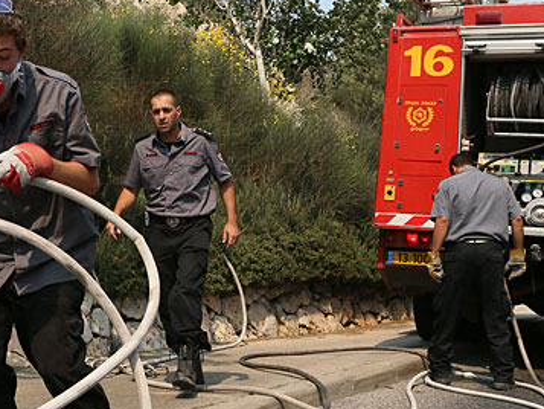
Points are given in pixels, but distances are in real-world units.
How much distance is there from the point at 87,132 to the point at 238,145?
9.47 metres

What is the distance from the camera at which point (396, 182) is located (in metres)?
9.75

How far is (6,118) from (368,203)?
990 cm

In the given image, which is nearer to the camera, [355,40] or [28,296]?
[28,296]

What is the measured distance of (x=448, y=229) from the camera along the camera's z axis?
8513 mm

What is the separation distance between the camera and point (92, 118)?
11714mm

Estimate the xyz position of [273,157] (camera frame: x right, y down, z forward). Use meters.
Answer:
(0.02, -0.61, 13.50)

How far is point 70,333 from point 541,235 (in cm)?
604

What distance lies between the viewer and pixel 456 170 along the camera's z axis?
8.65 metres

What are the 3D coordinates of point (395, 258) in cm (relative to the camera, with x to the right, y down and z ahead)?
(114, 50, 952)

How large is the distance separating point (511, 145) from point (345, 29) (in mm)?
14945

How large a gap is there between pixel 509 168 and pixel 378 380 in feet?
8.83

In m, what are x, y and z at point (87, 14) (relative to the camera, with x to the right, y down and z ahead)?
(-2.58, -2.65, 14.16)

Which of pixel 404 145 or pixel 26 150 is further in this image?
pixel 404 145

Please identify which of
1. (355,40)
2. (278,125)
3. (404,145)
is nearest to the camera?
(404,145)

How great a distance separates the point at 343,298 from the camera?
1314 cm

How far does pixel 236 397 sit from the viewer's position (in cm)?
675

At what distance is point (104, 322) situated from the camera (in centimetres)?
961

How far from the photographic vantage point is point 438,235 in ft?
27.8

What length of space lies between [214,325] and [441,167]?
3.19 metres

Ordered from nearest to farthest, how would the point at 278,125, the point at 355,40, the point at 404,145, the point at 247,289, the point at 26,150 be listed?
the point at 26,150 < the point at 404,145 < the point at 247,289 < the point at 278,125 < the point at 355,40

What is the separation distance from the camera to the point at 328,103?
72.2ft
